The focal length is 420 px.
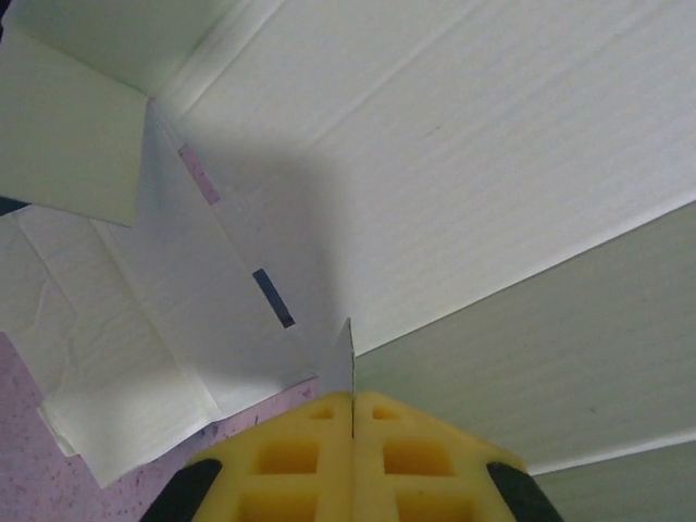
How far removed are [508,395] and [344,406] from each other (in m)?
0.040

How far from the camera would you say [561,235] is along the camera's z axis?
9.3 centimetres

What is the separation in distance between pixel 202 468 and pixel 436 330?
0.066 meters

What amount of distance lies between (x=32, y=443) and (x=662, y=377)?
0.290 metres

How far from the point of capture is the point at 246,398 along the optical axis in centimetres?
14.2

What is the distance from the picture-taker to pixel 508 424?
9.5cm

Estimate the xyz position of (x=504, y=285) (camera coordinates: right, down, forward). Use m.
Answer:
(0.037, 0.006, 0.100)

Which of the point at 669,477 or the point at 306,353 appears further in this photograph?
the point at 306,353

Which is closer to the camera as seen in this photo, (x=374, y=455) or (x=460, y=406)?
(x=374, y=455)

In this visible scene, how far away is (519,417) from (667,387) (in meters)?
0.029

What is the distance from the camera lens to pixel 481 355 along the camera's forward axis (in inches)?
3.99

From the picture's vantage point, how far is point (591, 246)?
9.2 centimetres

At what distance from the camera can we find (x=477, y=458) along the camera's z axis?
6.4 centimetres

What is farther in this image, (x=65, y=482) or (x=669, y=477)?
(x=65, y=482)

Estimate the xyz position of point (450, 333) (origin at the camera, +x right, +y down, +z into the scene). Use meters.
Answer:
(0.026, 0.018, 0.106)

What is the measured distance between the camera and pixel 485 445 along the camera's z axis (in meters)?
0.068

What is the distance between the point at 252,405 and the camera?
142mm
